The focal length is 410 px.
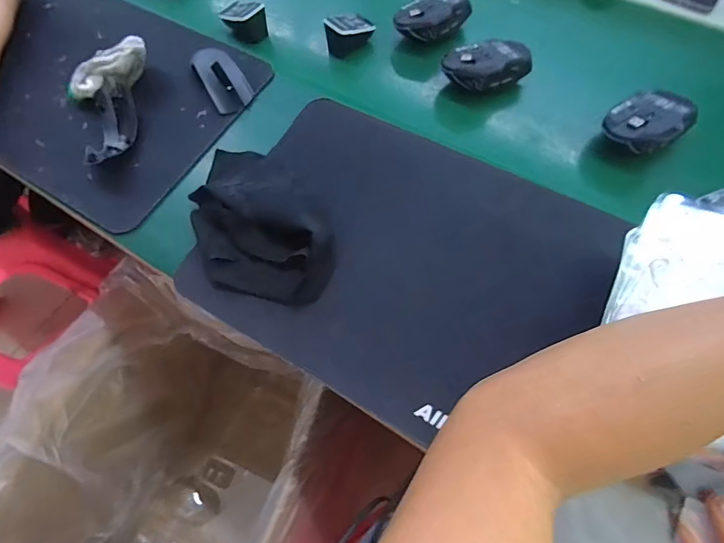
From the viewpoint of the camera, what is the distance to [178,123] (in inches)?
20.41

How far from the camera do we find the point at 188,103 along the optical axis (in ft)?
1.740

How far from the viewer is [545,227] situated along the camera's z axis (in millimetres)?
426

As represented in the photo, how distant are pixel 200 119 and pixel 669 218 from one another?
20.32 inches

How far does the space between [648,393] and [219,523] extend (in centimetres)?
103.2

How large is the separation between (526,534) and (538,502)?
0.017 meters

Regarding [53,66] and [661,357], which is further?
[53,66]

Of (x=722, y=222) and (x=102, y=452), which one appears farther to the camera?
(x=102, y=452)

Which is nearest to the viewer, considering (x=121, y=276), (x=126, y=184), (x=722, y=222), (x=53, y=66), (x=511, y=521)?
(x=511, y=521)

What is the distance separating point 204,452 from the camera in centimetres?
97.0

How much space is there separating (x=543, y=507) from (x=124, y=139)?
55.4cm

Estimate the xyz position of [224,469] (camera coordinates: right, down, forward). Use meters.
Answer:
(-0.311, 0.445, 0.977)

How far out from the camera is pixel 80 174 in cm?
50.1

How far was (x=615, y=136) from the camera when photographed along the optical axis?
44.5 centimetres

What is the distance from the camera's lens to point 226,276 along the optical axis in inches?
17.15

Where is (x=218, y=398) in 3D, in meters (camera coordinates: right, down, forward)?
(-0.336, 0.294, 0.998)

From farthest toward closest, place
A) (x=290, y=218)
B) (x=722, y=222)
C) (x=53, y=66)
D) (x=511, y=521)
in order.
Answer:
(x=53, y=66) → (x=290, y=218) → (x=722, y=222) → (x=511, y=521)

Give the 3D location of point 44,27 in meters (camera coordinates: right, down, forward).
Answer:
(-0.479, -0.370, 0.605)

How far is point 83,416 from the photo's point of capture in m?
0.634

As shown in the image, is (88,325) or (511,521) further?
(88,325)

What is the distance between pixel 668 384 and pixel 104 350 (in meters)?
0.713

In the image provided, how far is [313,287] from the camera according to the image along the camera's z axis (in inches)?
16.21
